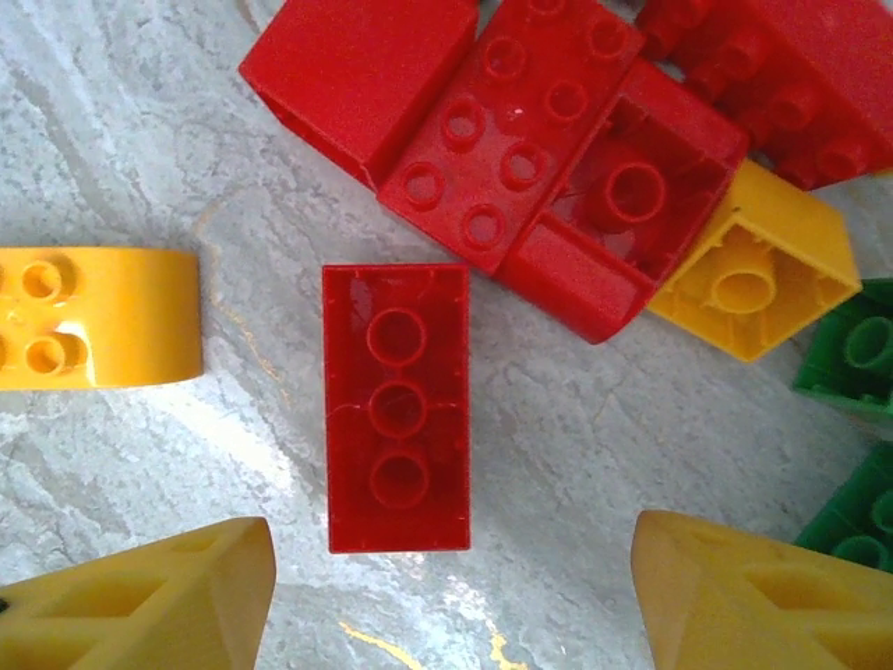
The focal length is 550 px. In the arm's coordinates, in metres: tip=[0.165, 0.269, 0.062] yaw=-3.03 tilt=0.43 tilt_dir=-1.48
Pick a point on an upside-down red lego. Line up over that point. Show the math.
Upside-down red lego: at (398, 408)
Where the gripper would land: (452, 492)
Error right in the picture ≈ -0.012 m
Error up in the picture ≈ 0.019 m
Picture right, in the arm's axes = (cos(yaw), sin(yaw)) = (cos(-3.03), sin(-3.03)) = (-0.994, -0.111)
Picture up, in the arm's axes = (-sin(yaw), cos(yaw)) = (0.111, -0.994)
Move = error right × picture right + error up × picture up = -0.012 × (-0.994, -0.111) + 0.019 × (0.111, -0.994) = (0.014, -0.018) m
Target = tip + move = (0.165, 0.269) + (0.014, -0.018) = (0.179, 0.251) m
Distance to move = √(0.014² + (-0.018)²) = 0.023 m
Lined up already (within 0.02 m)? 0.023 ≥ 0.02, so no
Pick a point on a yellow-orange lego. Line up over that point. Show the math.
Yellow-orange lego: at (98, 318)
Where the gripper would land: (452, 492)
Error right in the picture ≈ -0.078 m
Error up in the picture ≈ 0.041 m
Picture right, in the arm's axes = (cos(yaw), sin(yaw)) = (cos(-3.03), sin(-3.03)) = (-0.994, -0.111)
Picture up, in the arm's axes = (-sin(yaw), cos(yaw)) = (0.111, -0.994)
Move = error right × picture right + error up × picture up = -0.078 × (-0.994, -0.111) + 0.041 × (0.111, -0.994) = (0.082, -0.032) m
Target = tip + move = (0.165, 0.269) + (0.082, -0.032) = (0.247, 0.237) m
Distance to move = √(0.082² + (-0.032)²) = 0.088 m
Lined up already (within 0.02 m)? 0.088 ≥ 0.02, so no
